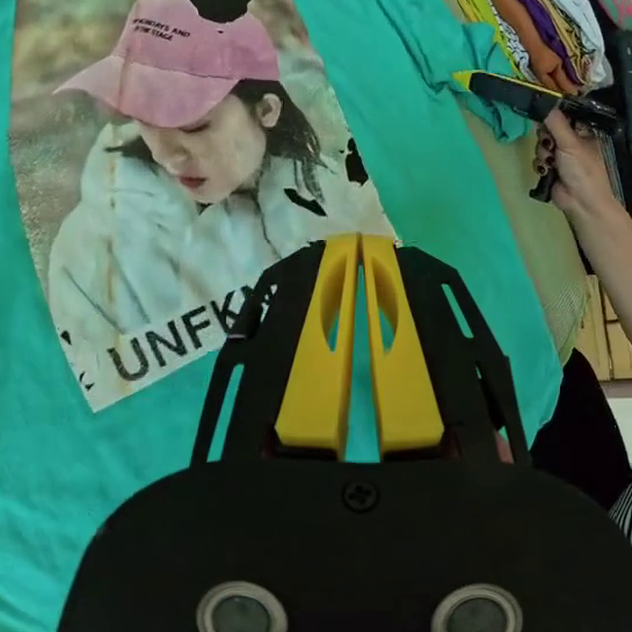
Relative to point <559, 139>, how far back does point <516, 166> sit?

About 8.4 inches

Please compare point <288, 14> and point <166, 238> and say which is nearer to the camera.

Point <166, 238>

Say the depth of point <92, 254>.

About 6.2 inches

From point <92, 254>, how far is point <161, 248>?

About 1.6 inches

